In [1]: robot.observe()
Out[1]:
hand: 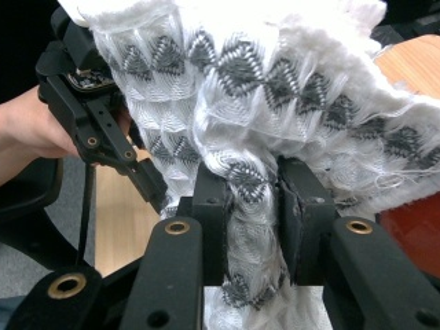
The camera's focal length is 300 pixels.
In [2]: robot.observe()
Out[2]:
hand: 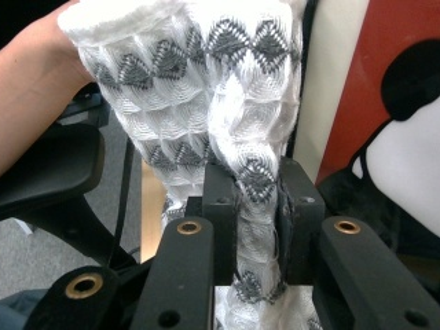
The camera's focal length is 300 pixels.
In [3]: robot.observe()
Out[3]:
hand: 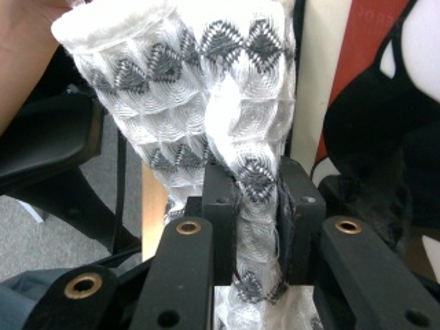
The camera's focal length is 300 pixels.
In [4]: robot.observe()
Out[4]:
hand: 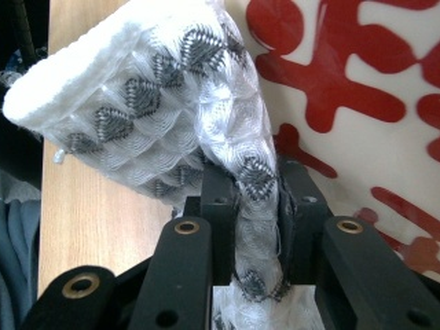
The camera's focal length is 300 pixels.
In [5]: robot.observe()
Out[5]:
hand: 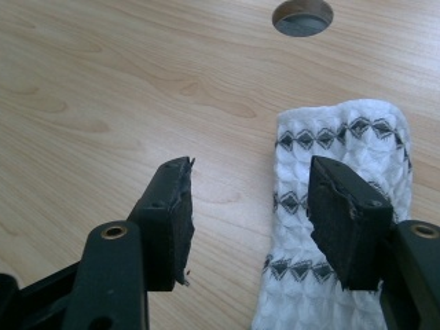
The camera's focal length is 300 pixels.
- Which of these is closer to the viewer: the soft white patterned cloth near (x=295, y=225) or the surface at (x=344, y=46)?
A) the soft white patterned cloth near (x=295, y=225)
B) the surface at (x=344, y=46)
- A
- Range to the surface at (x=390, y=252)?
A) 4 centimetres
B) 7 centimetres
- B
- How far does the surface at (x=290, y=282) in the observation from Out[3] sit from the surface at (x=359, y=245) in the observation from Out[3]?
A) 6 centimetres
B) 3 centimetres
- B
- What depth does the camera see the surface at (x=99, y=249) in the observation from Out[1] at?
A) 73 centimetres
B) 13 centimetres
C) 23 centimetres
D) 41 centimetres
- D
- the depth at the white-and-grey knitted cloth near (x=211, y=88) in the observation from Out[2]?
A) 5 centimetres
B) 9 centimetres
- B
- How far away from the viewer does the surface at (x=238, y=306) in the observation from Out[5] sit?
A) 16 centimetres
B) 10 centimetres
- A
